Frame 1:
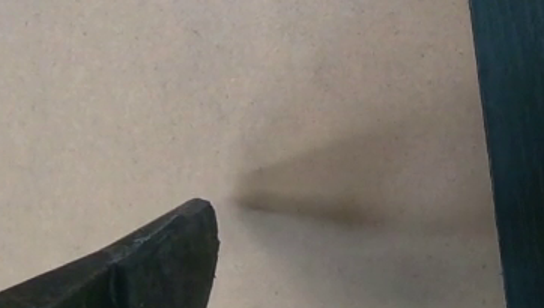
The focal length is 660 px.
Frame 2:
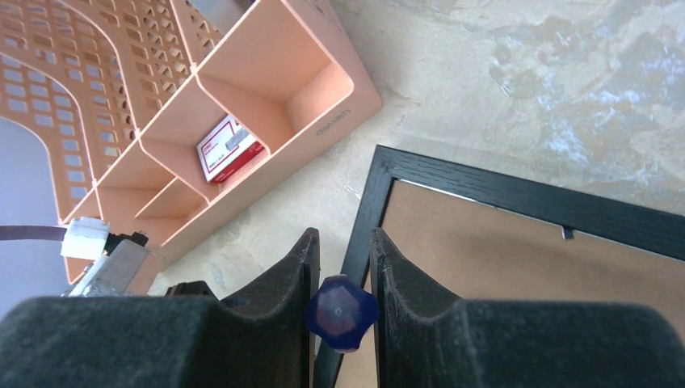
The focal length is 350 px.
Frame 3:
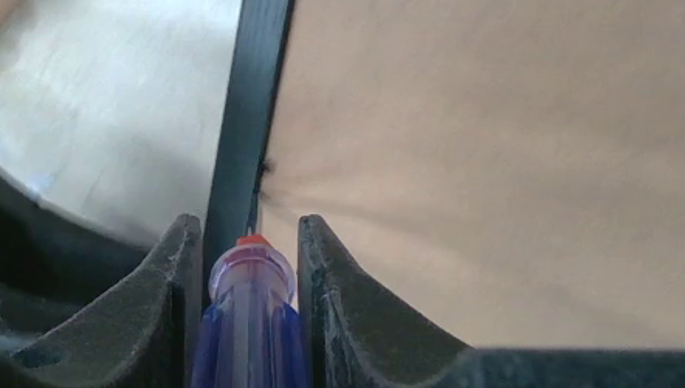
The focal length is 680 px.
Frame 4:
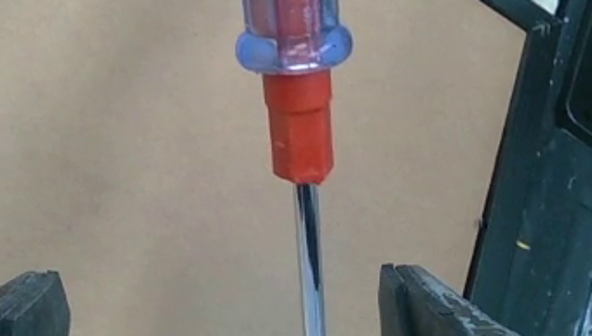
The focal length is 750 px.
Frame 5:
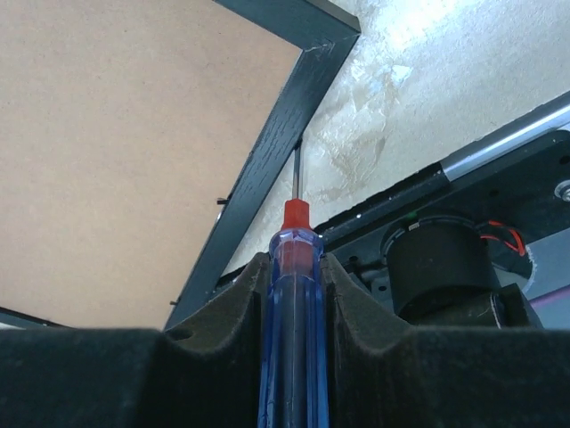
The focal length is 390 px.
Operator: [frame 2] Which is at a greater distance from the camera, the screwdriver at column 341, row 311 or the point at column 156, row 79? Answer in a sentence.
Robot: From the camera's viewpoint, the farther of the screwdriver at column 341, row 311 and the point at column 156, row 79 is the point at column 156, row 79.
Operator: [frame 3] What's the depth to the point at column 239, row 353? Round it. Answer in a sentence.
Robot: The distance between the camera and the point at column 239, row 353 comes out to 4 inches.
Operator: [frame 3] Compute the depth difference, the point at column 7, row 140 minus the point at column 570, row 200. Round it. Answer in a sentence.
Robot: With the point at column 570, row 200 set to zero depth, the point at column 7, row 140 sits at 4 inches.
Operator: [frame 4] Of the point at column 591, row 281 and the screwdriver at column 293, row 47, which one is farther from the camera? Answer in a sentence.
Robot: Checking the screwdriver at column 293, row 47 against the point at column 591, row 281, the farther from the camera turns out to be the point at column 591, row 281.
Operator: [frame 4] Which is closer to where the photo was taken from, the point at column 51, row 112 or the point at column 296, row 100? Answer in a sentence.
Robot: Of the point at column 51, row 112 and the point at column 296, row 100, the camera is closer to the point at column 296, row 100.
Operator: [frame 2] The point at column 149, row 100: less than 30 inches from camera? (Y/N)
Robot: Y.
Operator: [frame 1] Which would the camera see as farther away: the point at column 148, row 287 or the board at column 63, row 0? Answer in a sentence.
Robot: For the point at column 148, row 287 versus the board at column 63, row 0, the deeper object is the board at column 63, row 0.
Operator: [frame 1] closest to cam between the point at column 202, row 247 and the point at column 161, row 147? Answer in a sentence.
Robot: From the camera's viewpoint, the closer of the point at column 202, row 247 and the point at column 161, row 147 is the point at column 202, row 247.
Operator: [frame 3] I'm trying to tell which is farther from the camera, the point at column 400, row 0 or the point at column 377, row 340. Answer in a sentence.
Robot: As for the point at column 400, row 0 and the point at column 377, row 340, the farther away is the point at column 400, row 0.
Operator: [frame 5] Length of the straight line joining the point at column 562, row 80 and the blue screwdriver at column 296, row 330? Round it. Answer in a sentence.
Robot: The estimated distance from the blue screwdriver at column 296, row 330 to the point at column 562, row 80 is 8 inches.
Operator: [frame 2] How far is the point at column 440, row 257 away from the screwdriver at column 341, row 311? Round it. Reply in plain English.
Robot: Straight-line distance, the point at column 440, row 257 to the screwdriver at column 341, row 311: 5 inches.
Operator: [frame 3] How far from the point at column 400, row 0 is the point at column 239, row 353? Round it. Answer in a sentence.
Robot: The actual distance between the point at column 239, row 353 and the point at column 400, row 0 is close to 6 inches.
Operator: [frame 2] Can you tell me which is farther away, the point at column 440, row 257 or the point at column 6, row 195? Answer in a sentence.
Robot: Of the point at column 440, row 257 and the point at column 6, row 195, the camera is farther from the point at column 6, row 195.
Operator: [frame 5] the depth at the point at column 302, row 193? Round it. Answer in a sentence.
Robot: The z-distance from the camera to the point at column 302, row 193 is 10 inches.
